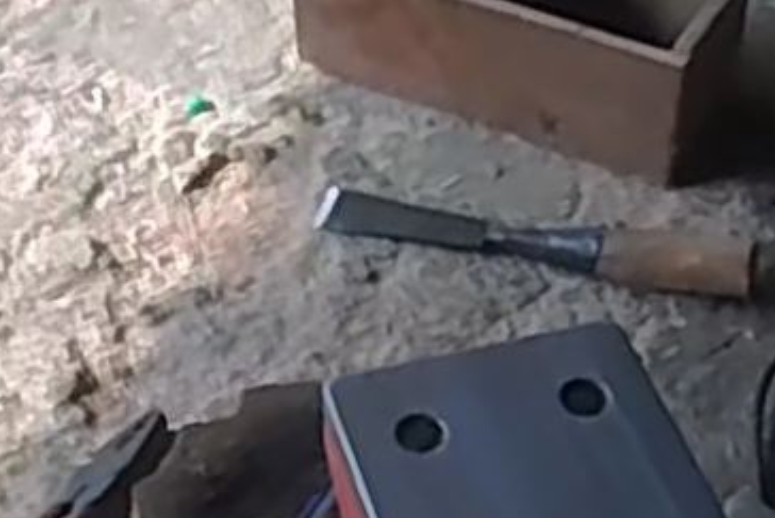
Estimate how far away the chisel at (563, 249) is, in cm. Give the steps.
Edge pixels: (314, 218), (757, 271)
Real size ~ 28.6 cm
Apparent size = sqrt((757 - 314)**2 + (271 - 218)**2) = 446 px
Focal length ~ 1460 px
Depth = focal length * real size / apparent size = 1460 * 28.6 / 446 = 93.6 cm
